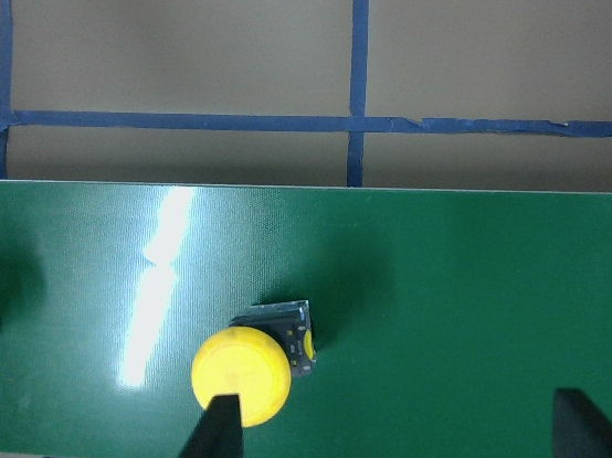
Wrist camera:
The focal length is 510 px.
Operator: from the fingertips, is the yellow button at (241,361) under 0.2 m away
Robot: Yep
